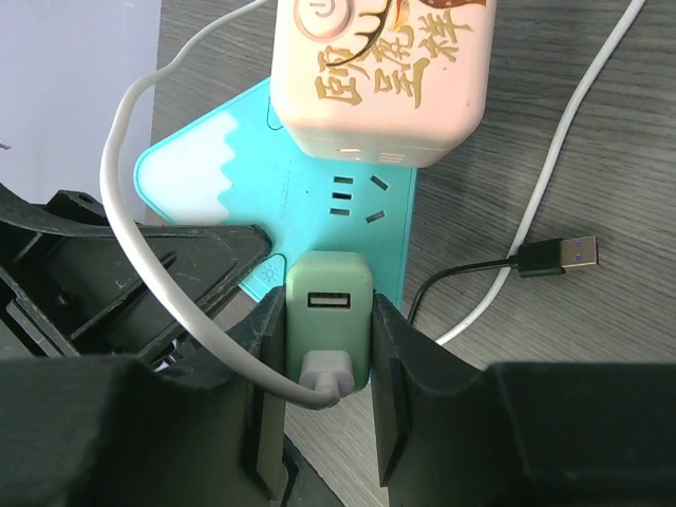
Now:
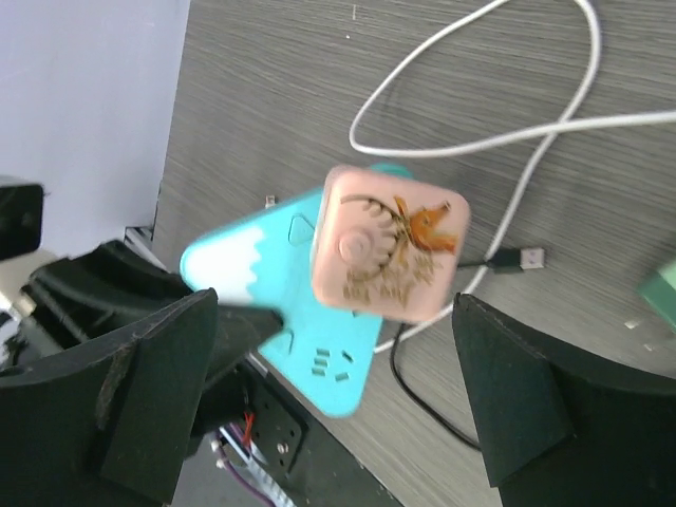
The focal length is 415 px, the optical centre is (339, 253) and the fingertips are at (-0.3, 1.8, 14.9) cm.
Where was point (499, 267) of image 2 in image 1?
[528, 268]
